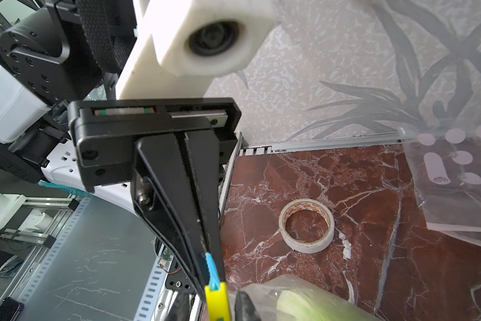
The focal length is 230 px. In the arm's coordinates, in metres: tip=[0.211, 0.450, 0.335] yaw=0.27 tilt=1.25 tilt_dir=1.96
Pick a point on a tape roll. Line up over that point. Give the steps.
Tape roll: at (301, 204)
Going straight down, the gripper lands at: (211, 301)
Offset right in the picture ≈ 0.078 m
Offset up in the picture ≈ 0.237 m
Picture right, in the arm's axes = (cos(yaw), sin(yaw)) = (cos(0.27), sin(0.27)) = (0.964, 0.267)
Picture up, in the arm's axes = (-sin(yaw), cos(yaw)) = (-0.267, 0.964)
Move = offset right × picture right + offset up × picture up = 0.078 × (0.964, 0.267) + 0.237 × (-0.267, 0.964) = (0.012, 0.249) m
New position = tip + move = (0.211, 0.450) + (0.012, 0.249) = (0.223, 0.699) m
Distance to move = √(0.012² + 0.249²) = 0.249 m
Lined up already (within 0.02 m)? 0.249 ≥ 0.02, so no
